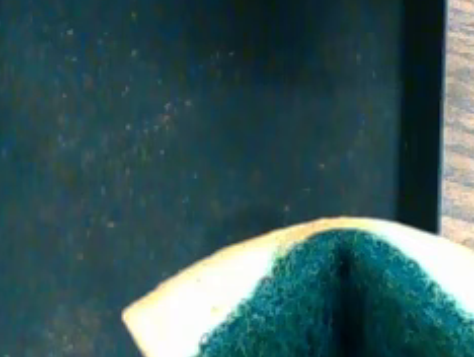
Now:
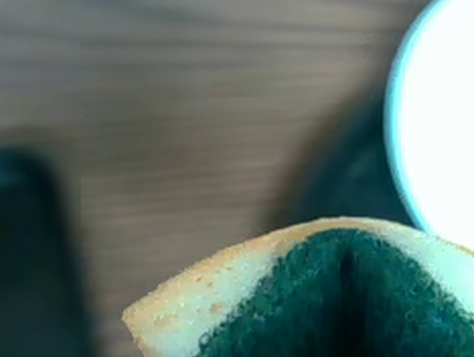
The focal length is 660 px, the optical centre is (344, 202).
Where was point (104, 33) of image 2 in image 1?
out of view
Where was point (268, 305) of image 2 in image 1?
on the gripper
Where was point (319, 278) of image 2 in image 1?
on the gripper
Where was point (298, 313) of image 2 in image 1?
on the gripper
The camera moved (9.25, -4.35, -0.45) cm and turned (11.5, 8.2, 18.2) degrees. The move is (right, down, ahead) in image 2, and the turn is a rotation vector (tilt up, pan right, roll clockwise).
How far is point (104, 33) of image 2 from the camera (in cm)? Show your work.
Same point in image 1: out of view, so can't triangulate
Depth by eye ≈ 34.6 cm
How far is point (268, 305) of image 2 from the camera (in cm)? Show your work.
Same point in image 1: it moves with the camera, so can't triangulate
Depth by eye ≈ 6.6 cm
